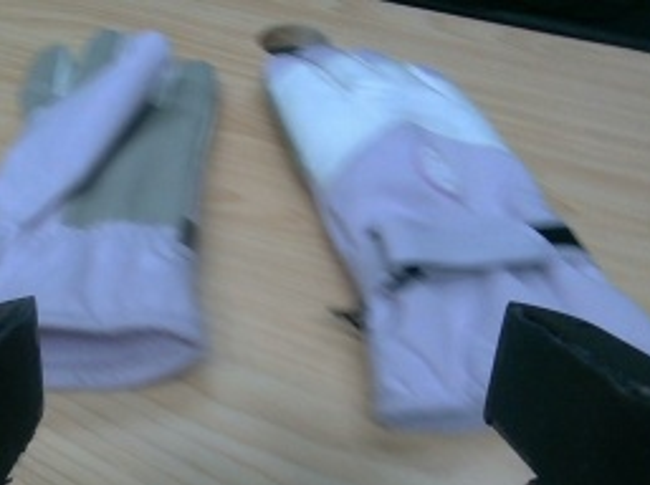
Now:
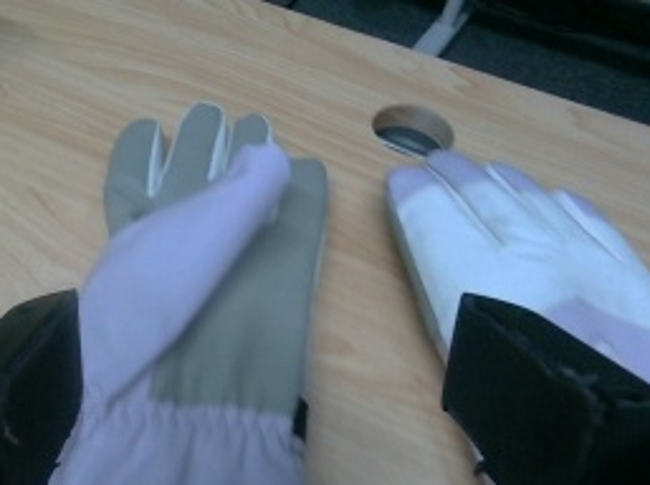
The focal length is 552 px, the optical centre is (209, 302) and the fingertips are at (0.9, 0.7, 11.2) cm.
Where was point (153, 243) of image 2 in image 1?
[57, 118]
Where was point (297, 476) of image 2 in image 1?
[183, 265]
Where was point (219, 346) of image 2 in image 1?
[116, 187]
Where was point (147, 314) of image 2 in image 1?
[53, 166]
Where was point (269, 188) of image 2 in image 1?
[152, 61]
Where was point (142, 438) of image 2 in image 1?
[51, 248]
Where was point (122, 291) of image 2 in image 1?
[33, 154]
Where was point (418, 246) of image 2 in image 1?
[287, 108]
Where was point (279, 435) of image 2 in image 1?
[167, 238]
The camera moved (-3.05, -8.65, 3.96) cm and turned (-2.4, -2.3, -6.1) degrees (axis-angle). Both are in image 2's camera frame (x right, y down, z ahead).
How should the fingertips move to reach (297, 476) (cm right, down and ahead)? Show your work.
Same point in image 1: (183, 265)
Lens distortion: small
Corrected for the turn = (183, 265) rotated by (2.4, 2.3, 6.1) degrees = (210, 240)
Parallax in y = 240 - 476 = -236 px
Pixels from centre = 240 - 302 = -62 px
Depth = (focal length * move down - pixels from centre * move ahead) / parallax = (552 * (-8.65) - (-62) * 3.96) / (-236) = (-4774.8 - (-245.52)) / (-236) = -4529.28 / (-236) = 19.2 cm
Right of the camera = (x - centre x) * depth / focal length = (297 - 209) * 19.2 / 552 = 3.1 cm
Down from the camera = (y - centre y) * depth / focal length = (476 - 302) * 19.2 / 552 = 6.1 cm
Offset = (right, down, depth) - fingertips = (3.1, 6.1, 19.2) - (0.9, 0.7, 11.2) = (2.2, 5.4, 8.0) cm
If I closed now, would that point be between the fingertips? no
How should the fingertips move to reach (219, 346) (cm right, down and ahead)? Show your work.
Same point in image 1: (116, 187)
Lens distortion: small
Corrected for the turn = (116, 187) rotated by (2.4, 2.3, 6.1) degrees = (152, 155)
Parallax in y = 155 - 346 = -191 px
Pixels from centre = 155 - 302 = -147 px
Depth = (focal length * move down - pixels from centre * move ahead) / parallax = (552 * (-8.65) - (-147) * 3.96) / (-191) = (-4774.8 - (-582.12)) / (-191) = -4192.68 / (-191) = 22.0 cm
Right of the camera = (x - centre x) * depth / focal length = (219 - 209) * 22.0 / 552 = 0.4 cm
Down from the camera = (y - centre y) * depth / focal length = (346 - 302) * 22.0 / 552 = 1.8 cm
Offset = (right, down, depth) - fingertips = (0.4, 1.8, 22.0) - (0.9, 0.7, 11.2) = (-0.5, 1.1, 10.8) cm
If I closed now, would that point be between the fingertips? no
